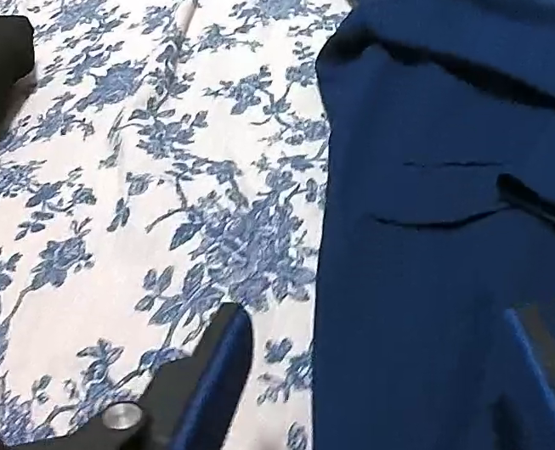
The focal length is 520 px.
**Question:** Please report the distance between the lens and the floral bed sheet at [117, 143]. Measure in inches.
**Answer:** 11.3 inches

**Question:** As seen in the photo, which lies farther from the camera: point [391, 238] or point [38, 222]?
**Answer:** point [38, 222]

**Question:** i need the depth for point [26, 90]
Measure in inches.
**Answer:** 14.0 inches

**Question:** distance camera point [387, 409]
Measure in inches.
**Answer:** 6.0 inches

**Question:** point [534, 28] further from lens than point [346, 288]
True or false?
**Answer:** true

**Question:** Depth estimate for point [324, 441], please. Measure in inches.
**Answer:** 5.8 inches

